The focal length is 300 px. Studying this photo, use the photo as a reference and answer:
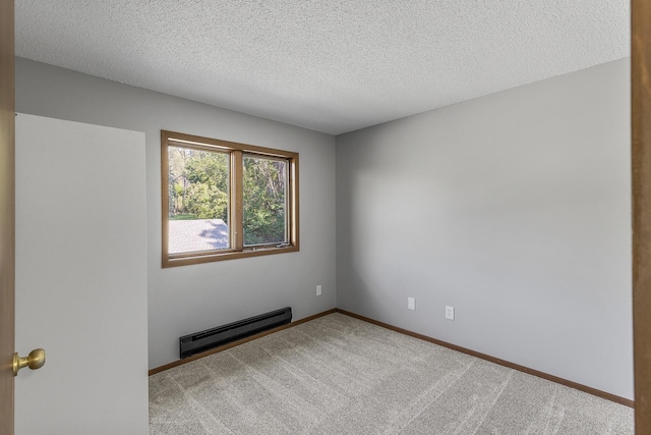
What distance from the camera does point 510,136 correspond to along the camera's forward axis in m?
2.47

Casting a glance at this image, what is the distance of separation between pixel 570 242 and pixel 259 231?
2769mm

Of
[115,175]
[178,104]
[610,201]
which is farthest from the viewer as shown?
[178,104]

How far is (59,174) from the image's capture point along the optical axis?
127cm

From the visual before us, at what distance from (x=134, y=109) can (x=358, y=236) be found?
2573 mm

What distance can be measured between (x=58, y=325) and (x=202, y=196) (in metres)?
1.71

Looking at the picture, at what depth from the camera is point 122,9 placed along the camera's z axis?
59.8 inches

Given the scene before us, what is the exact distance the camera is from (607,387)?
2.05 metres

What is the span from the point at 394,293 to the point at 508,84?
7.33 feet

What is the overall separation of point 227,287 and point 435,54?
2.59m

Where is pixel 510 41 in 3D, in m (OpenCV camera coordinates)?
(1.10, -1.05, 1.78)

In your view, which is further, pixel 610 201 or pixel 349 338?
pixel 349 338

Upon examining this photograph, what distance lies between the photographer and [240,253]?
299 centimetres

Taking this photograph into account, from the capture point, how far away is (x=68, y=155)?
4.25ft

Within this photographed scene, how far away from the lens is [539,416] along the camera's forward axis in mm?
1891

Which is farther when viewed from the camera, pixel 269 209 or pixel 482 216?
pixel 269 209

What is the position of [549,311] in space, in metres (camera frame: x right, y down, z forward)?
(1.72, 0.72, 2.29)

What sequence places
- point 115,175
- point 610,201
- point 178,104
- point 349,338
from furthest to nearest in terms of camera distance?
point 349,338, point 178,104, point 610,201, point 115,175

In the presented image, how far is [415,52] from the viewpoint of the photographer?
191 cm

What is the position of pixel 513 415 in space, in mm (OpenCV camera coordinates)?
(1199, 1261, 1900)

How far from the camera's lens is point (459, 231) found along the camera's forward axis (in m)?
2.78

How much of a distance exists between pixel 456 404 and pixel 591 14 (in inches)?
95.0

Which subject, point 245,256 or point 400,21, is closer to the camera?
point 400,21
